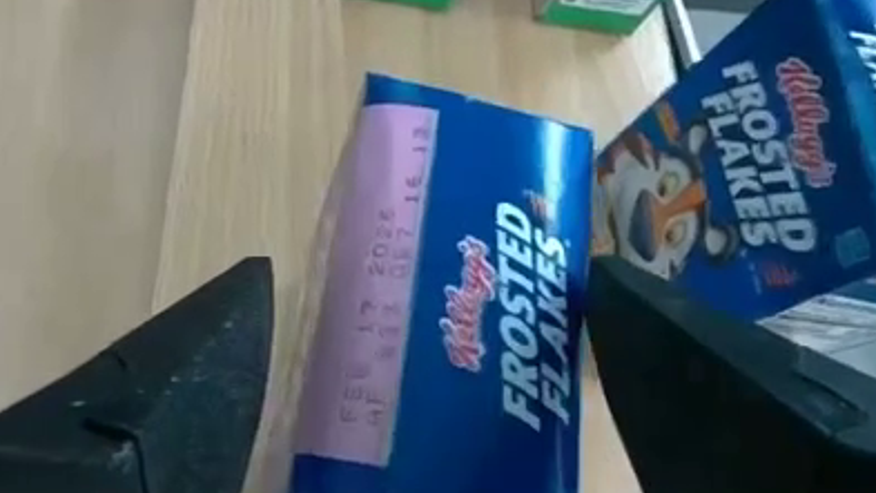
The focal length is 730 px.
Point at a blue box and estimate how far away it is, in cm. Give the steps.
Position in the image: (440, 402)
Edges: (318, 312), (575, 341)
Apparent span = √((575 - 318)² + (341 - 312)²) = 259 px
Real span ≈ 3.6 cm
Depth = focal length × real span / apparent span = 730 × 3.6 / 259 = 10.1 cm
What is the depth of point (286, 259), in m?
0.233
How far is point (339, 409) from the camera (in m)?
0.093
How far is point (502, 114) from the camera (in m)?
0.115
